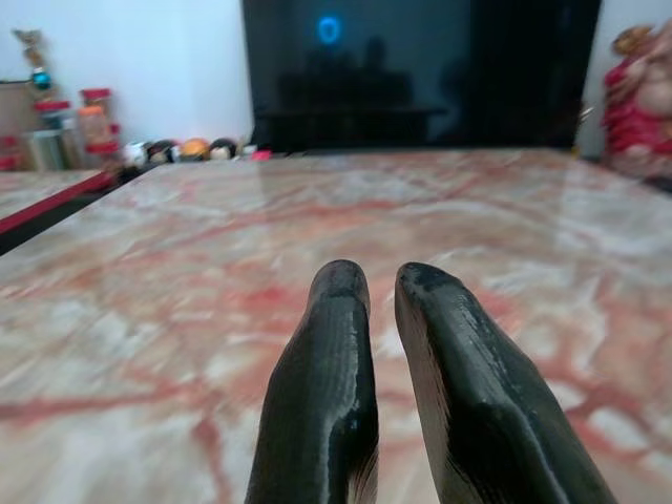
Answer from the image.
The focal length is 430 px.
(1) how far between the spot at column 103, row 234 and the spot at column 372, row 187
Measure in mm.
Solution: About 404 mm.
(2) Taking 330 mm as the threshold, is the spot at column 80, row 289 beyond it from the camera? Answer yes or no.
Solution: Yes.
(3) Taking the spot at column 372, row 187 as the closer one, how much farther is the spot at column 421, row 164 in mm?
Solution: About 152 mm.
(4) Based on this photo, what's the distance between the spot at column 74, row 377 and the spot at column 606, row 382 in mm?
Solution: About 353 mm.
